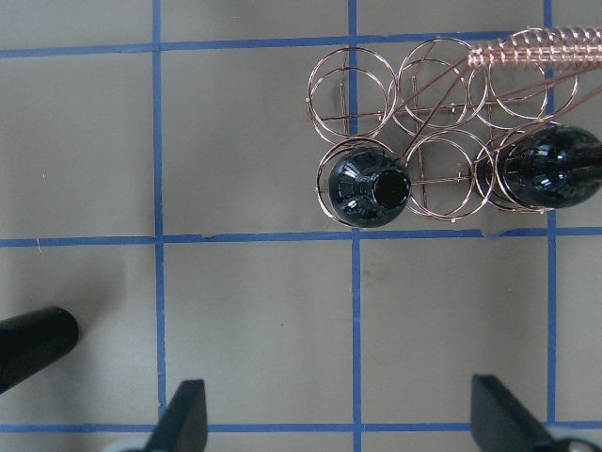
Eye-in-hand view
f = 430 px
The real-world distance between the spot at [502, 27] and the spot at [228, 402] is approximately 57 cm.
The spot at [4, 212] has a depth from the camera of 55 cm.
The spot at [240, 201] has a depth from the camera of 54 cm.
